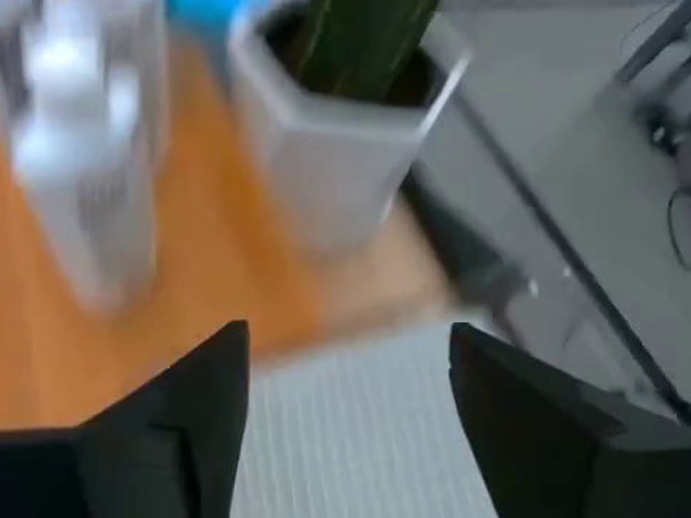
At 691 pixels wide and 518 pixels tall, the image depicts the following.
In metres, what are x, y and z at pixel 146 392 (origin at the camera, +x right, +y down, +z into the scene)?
(-0.030, 0.020, 0.067)

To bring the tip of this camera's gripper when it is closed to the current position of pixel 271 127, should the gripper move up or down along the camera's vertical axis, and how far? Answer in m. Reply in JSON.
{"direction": "up", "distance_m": 0.093}

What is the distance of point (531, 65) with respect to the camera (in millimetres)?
2015

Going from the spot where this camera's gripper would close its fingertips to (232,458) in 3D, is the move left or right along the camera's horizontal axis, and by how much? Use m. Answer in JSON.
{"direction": "left", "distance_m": 0.023}

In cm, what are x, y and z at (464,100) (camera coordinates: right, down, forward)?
(43.9, -59.4, 177.4)

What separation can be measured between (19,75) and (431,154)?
144.7 cm

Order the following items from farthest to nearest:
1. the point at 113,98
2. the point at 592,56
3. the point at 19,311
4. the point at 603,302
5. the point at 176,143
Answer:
the point at 592,56
the point at 603,302
the point at 176,143
the point at 19,311
the point at 113,98

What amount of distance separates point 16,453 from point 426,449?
0.241m

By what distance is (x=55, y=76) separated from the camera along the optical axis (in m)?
0.156

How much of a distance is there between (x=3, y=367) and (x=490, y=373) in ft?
0.953

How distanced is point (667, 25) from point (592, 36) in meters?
0.282

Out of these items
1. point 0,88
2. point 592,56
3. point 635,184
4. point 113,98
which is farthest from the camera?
point 592,56

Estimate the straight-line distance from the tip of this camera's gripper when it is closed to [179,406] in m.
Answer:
0.053

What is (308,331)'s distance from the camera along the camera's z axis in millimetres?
327

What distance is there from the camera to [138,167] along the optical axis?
0.725 feet

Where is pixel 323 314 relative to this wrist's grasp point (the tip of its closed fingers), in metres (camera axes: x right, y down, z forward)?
(-0.019, 0.021, 0.227)

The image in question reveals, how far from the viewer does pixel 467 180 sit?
1567 millimetres

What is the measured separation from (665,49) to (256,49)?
8.877 feet

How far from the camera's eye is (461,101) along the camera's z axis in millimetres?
1764

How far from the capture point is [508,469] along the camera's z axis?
83 mm

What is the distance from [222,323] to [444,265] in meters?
0.186

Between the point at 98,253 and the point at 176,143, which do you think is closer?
the point at 98,253

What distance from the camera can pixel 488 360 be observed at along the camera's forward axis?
88mm

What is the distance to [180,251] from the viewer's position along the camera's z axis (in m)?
0.328

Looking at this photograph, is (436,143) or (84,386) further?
(436,143)

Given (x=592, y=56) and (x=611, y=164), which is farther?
(x=592, y=56)

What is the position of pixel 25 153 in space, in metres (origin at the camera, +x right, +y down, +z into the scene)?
(-0.125, -0.041, 0.172)
